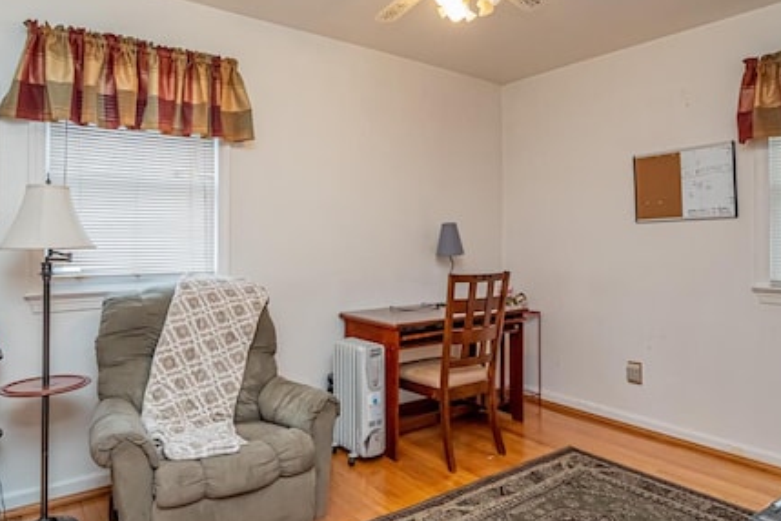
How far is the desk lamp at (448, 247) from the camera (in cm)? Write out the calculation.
Opposite edges: (450, 221), (450, 272)
True size ≈ 35.7 cm
Size in pixels = 272 - 221 = 51 px
Focal length ≈ 580 px
Distance = focal length × true size / size in pixels = 580 × 35.7 / 51 = 406.0 cm
